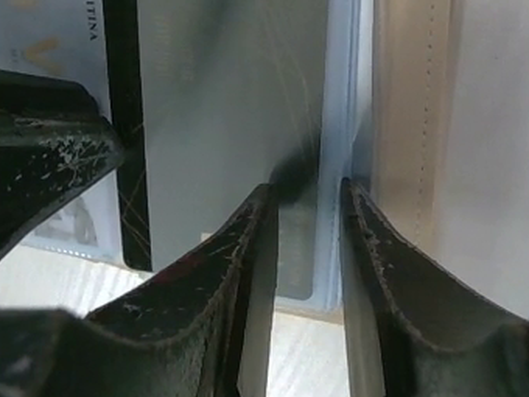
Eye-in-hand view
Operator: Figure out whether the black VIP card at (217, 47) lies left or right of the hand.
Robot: Left
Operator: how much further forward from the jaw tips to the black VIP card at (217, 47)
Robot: 1.0 in
